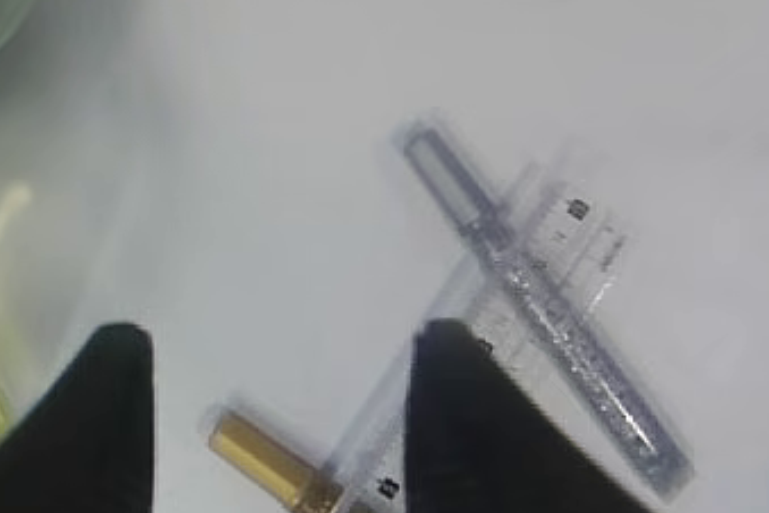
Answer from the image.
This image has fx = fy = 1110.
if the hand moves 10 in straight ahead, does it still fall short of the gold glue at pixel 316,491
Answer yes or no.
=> no
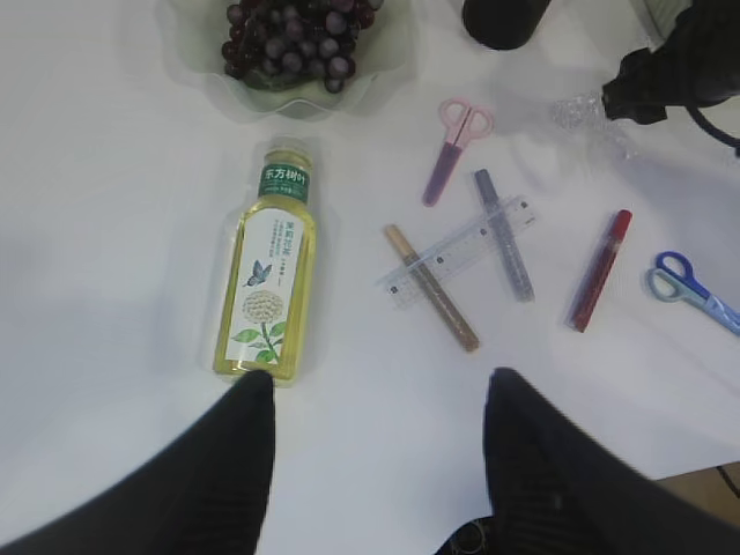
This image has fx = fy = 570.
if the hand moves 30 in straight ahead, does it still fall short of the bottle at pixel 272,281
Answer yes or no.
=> no
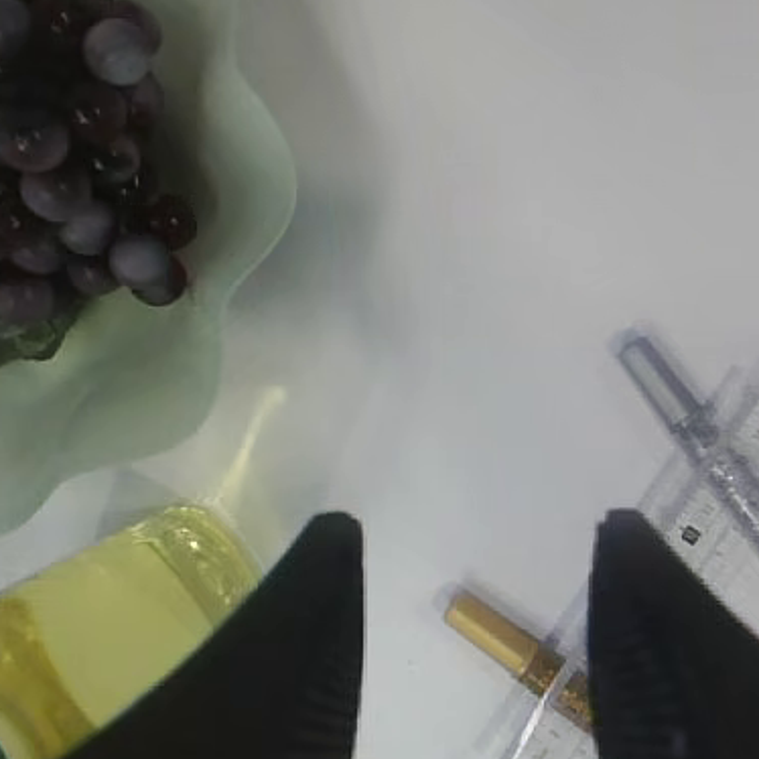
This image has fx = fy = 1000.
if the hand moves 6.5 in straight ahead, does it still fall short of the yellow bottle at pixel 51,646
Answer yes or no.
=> no
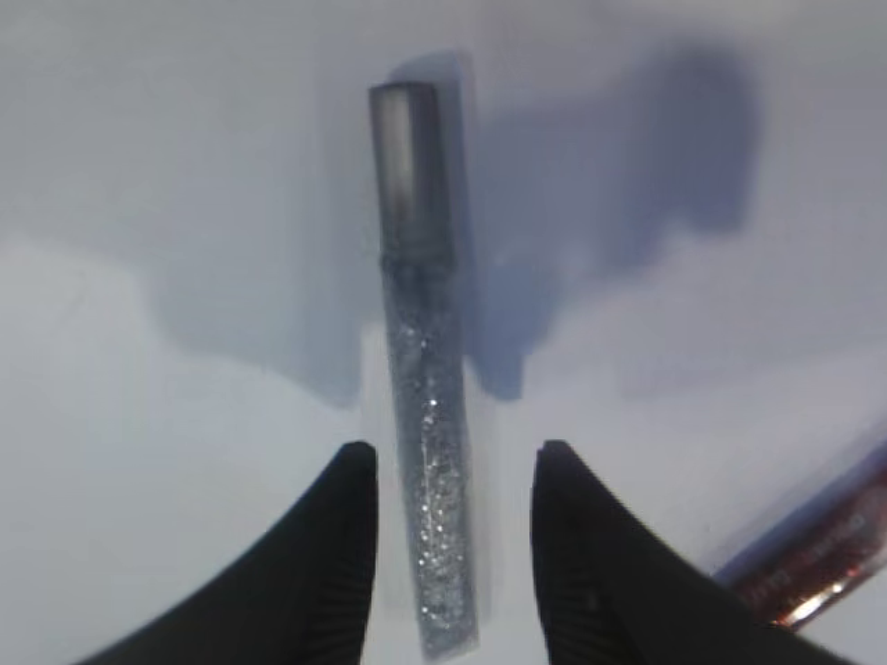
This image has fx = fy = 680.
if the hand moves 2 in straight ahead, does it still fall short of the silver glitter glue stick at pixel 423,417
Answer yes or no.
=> no
